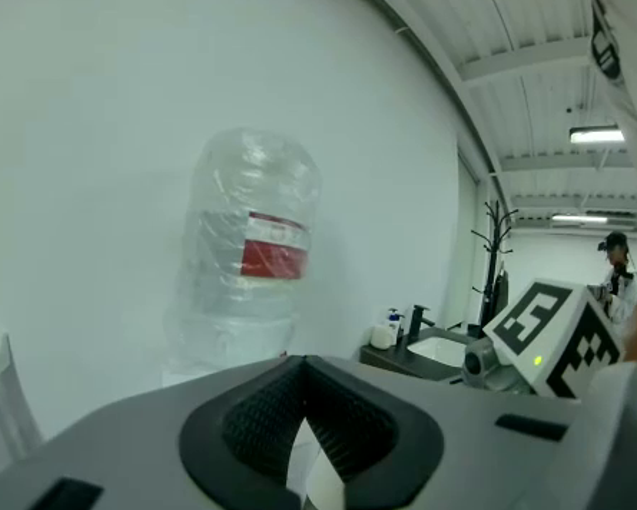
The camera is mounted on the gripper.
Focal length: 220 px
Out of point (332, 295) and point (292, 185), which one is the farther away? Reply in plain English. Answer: Probably point (332, 295).
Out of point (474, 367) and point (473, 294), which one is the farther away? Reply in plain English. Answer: Probably point (473, 294).
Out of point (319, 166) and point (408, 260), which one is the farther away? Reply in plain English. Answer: Probably point (408, 260).
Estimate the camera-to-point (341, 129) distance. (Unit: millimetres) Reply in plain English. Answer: Its depth is about 732 millimeters.
